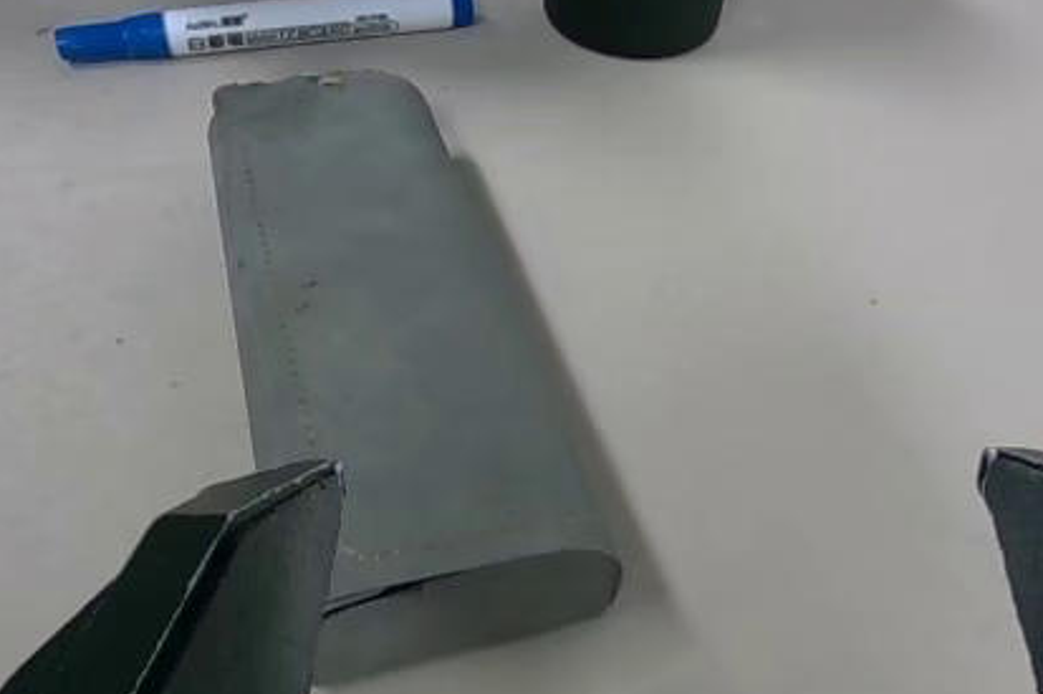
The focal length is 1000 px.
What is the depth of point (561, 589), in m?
0.172
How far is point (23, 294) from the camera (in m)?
0.232
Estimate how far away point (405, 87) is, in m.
0.250
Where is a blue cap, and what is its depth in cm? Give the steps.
Position in the image: (137, 36)
Endpoints: (59, 51), (164, 33)
Size in pixels = √((164 − 59)² + (51 − 33)²) = 107 px
Actual size ≈ 3.0 cm
Depth = focal length × actual size ÷ size in pixels = 1000 × 3.0 ÷ 107 = 28.0 cm
